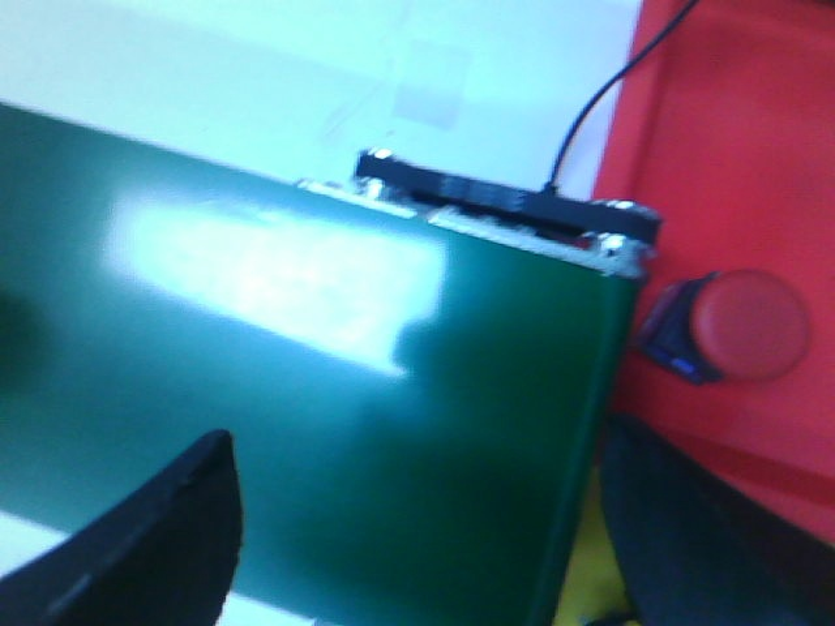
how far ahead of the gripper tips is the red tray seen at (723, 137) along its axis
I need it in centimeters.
20.8 centimeters along the approach axis.

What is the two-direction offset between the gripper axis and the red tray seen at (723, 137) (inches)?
You'd move 5.4 inches right and 1.4 inches up.

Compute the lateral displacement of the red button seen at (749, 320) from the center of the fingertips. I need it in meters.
About 0.108 meters right, I think.

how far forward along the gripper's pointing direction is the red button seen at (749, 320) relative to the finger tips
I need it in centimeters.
10.3 centimeters in the pointing direction.

